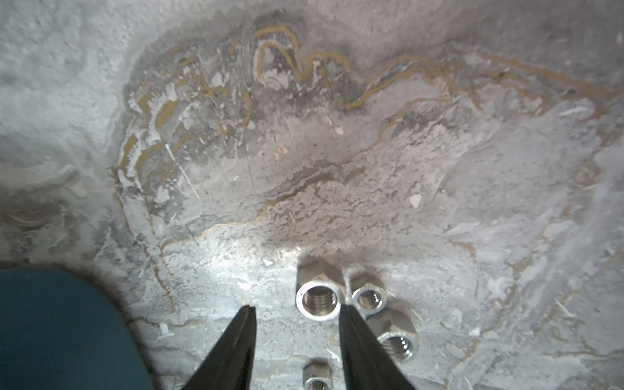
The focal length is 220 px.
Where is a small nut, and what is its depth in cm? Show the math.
Location: (317, 374)
Opposite edges: (303, 376), (331, 376)
Size in the image = 331 - 303 = 28 px
Physical size ≈ 1.7 cm
Distance = focal length * physical size / size in the image = 220 * 1.7 / 28 = 13.4 cm
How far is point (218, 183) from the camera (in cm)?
9.9
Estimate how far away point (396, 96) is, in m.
0.09
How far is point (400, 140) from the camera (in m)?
0.09
